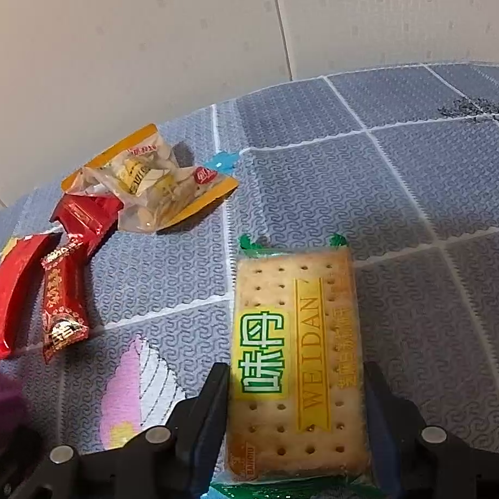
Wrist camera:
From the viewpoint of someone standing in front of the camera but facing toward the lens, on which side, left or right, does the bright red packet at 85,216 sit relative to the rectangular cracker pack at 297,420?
Right
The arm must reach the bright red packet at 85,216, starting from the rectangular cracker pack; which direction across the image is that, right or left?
Left
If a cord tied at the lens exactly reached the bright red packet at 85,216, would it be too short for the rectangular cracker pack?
No
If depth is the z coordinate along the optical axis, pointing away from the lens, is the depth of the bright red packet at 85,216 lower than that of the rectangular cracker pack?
No
